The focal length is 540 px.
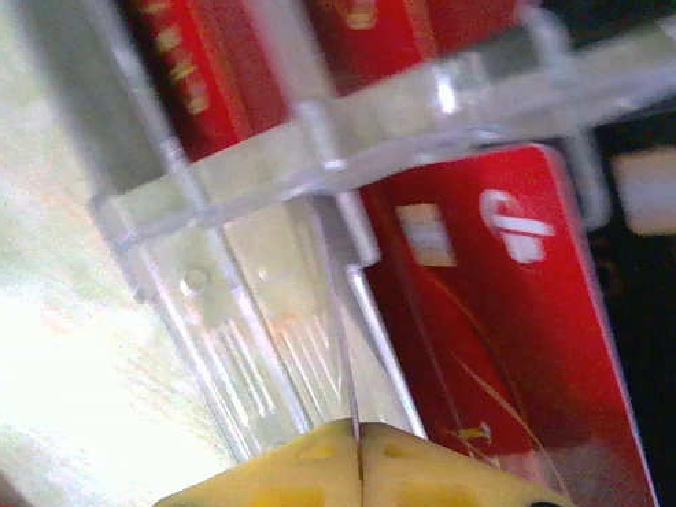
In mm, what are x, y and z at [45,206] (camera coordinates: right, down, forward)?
(-79, -13, 146)

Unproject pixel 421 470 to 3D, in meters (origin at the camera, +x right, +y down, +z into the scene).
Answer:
(0.011, 0.030, 0.073)

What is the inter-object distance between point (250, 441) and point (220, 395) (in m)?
0.018

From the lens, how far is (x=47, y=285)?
5.93 inches

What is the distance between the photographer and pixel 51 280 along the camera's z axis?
5.92 inches

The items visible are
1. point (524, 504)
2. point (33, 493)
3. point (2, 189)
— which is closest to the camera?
point (524, 504)

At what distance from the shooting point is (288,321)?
0.160m

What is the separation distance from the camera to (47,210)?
146 mm

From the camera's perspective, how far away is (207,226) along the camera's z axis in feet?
0.492

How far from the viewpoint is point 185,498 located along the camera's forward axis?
6.8cm

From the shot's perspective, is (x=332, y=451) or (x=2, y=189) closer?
(x=332, y=451)

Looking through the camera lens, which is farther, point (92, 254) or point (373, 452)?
point (92, 254)

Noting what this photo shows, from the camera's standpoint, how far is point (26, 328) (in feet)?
0.501

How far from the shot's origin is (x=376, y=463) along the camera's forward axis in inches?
2.95

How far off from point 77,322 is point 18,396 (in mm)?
29

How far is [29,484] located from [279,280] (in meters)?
0.098

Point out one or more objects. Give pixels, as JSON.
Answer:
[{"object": "clear slotted stand", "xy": [320, 143]}]

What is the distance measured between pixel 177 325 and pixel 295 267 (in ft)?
0.125
